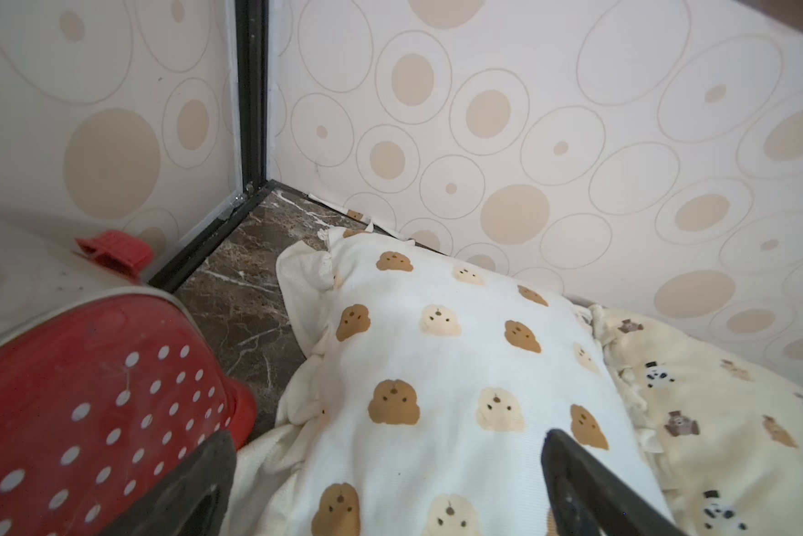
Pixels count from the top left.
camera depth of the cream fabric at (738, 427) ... 32 centimetres
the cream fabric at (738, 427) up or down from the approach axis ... down
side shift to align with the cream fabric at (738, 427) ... right by 37 centimetres
